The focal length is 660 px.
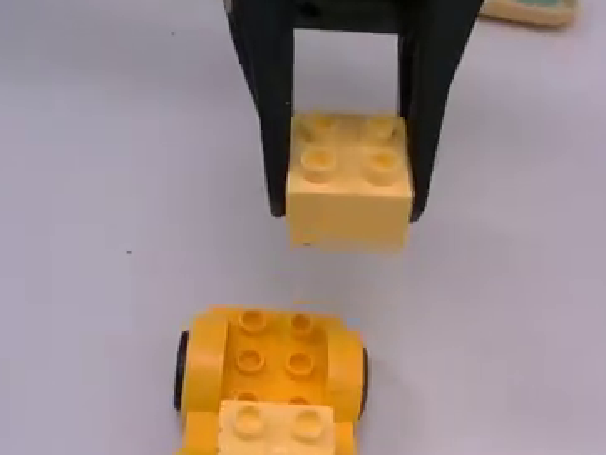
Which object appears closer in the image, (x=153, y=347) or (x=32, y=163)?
(x=153, y=347)

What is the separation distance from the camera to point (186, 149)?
31.3 cm

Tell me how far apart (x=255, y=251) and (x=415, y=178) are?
0.375ft

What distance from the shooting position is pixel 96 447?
205 millimetres

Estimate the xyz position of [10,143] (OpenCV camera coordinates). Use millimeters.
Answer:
(-127, -36, 299)

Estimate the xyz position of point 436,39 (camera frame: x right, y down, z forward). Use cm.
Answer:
(3.3, -4.6, 16.5)

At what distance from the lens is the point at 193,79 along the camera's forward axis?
0.35 metres

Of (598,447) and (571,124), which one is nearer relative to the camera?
(598,447)

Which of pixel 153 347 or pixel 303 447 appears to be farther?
pixel 153 347

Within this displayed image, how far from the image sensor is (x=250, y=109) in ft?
1.12

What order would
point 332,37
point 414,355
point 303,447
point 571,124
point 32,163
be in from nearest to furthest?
1. point 303,447
2. point 414,355
3. point 32,163
4. point 571,124
5. point 332,37

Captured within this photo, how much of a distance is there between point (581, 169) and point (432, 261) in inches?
4.86

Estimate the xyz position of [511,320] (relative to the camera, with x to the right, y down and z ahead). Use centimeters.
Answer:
(8.7, 3.9, 26.6)

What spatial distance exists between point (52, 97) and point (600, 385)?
0.28m

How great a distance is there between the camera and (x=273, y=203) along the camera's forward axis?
17.5 cm

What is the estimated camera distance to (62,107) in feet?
1.06

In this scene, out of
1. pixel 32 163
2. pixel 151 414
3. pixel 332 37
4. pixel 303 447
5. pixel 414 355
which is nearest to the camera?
pixel 303 447

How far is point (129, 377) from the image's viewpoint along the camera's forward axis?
0.22m

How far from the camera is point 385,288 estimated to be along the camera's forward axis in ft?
0.88

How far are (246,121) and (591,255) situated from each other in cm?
17.9

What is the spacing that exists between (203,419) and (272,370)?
27mm

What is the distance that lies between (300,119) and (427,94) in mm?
36

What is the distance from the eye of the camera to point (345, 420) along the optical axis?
0.20m
